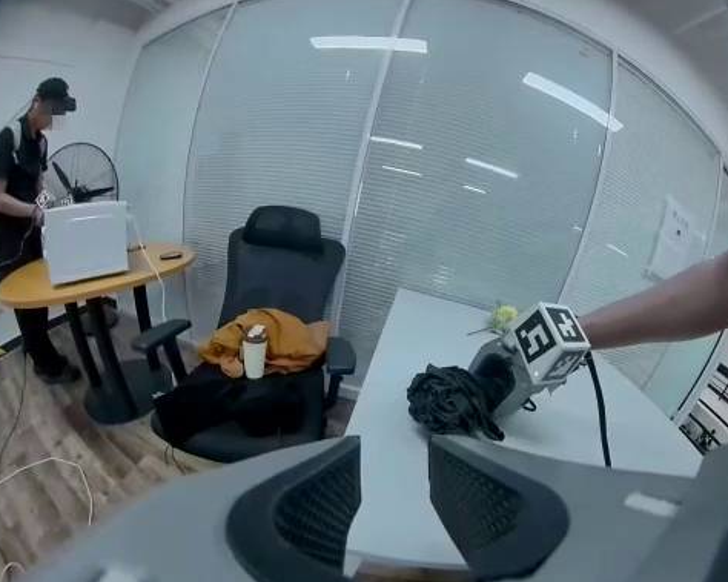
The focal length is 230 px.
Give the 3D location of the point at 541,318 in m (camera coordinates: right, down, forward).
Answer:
(0.212, 0.028, 0.229)

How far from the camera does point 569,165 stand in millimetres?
788

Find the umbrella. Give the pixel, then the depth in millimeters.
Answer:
(449, 395), 261 millimeters

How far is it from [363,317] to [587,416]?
1019 mm

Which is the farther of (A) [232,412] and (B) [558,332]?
(A) [232,412]

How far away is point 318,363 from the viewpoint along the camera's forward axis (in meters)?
0.894

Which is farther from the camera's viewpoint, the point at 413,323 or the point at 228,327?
the point at 228,327

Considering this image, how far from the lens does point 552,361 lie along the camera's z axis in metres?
0.201

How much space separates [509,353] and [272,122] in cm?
140.8

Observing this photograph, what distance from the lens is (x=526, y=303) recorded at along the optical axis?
98.6 centimetres

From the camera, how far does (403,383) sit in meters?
0.405

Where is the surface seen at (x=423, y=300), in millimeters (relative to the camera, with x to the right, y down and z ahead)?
(255, 37, 980)

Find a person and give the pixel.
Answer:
[26, 183]

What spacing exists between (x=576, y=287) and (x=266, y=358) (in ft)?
4.872

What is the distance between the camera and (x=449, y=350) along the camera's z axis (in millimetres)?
565

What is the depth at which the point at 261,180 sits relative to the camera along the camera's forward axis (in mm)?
1144

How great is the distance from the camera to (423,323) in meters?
0.718

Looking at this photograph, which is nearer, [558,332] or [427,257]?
[558,332]

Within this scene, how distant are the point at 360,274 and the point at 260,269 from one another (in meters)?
0.462
